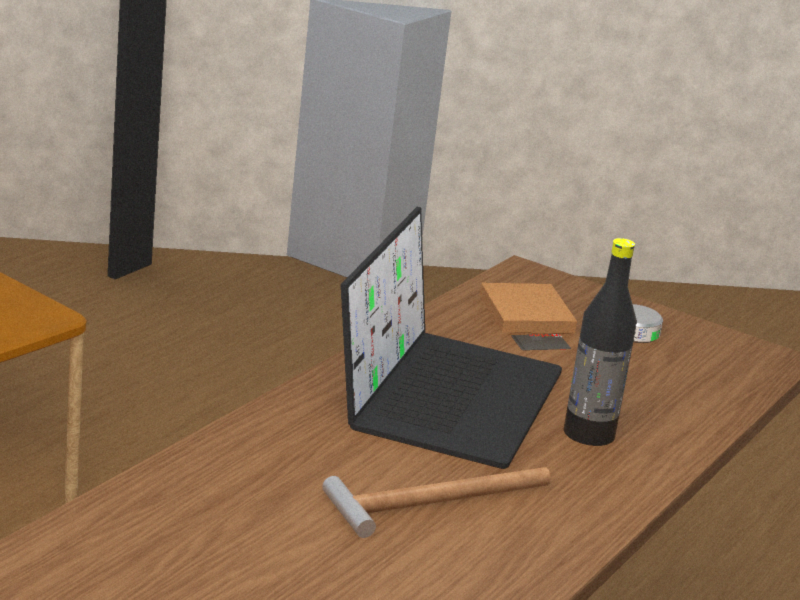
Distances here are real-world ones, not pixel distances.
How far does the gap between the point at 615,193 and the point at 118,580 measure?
11.066 ft

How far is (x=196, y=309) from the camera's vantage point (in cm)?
463.8

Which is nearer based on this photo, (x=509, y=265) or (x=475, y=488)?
(x=475, y=488)

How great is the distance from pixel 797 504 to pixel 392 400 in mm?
1931

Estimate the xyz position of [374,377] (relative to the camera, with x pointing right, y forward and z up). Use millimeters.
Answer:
(-37, 2386, -113)

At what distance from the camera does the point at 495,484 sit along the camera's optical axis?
2188mm

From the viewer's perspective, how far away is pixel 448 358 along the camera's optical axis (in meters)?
2.536

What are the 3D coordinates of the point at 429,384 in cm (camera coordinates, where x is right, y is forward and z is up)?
(4.4, 244.8, -12.6)

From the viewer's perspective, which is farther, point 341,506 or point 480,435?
point 480,435

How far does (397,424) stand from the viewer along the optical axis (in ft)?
7.629

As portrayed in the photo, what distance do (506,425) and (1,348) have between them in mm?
1330

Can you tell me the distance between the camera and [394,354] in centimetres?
246.9

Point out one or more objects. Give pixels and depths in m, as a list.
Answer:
- card (540, 342): 2.657 m
- laptop (428, 369): 2.494 m

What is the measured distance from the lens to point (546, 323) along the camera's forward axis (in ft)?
8.812

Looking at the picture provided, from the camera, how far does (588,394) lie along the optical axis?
233.0 centimetres

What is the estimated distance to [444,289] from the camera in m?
4.966

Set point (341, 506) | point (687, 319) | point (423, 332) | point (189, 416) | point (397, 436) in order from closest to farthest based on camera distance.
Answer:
point (341, 506) → point (397, 436) → point (423, 332) → point (687, 319) → point (189, 416)

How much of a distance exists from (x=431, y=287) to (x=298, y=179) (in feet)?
1.695
